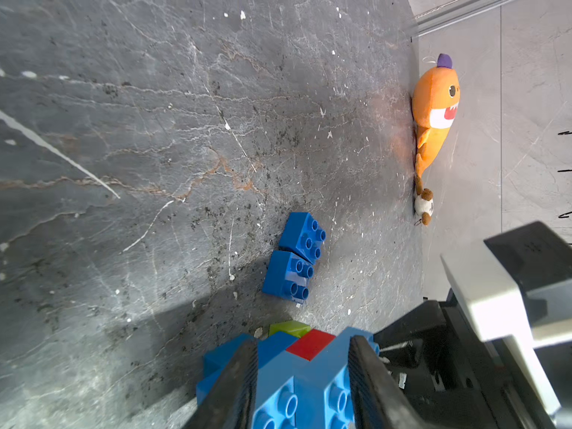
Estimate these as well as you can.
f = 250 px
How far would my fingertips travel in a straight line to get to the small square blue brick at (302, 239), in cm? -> The small square blue brick at (302, 239) is located 10.7 centimetres from the end effector's fingertips.
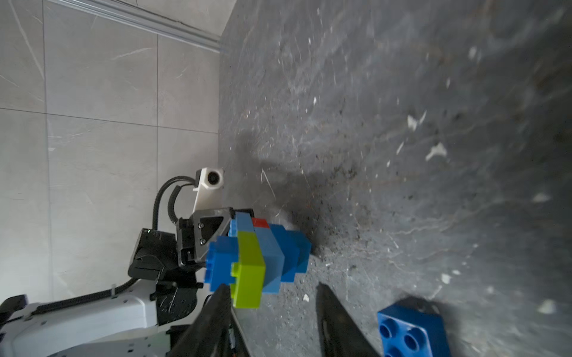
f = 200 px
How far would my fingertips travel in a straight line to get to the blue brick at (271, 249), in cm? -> The blue brick at (271, 249) is located 6.9 centimetres from the end effector's fingertips.
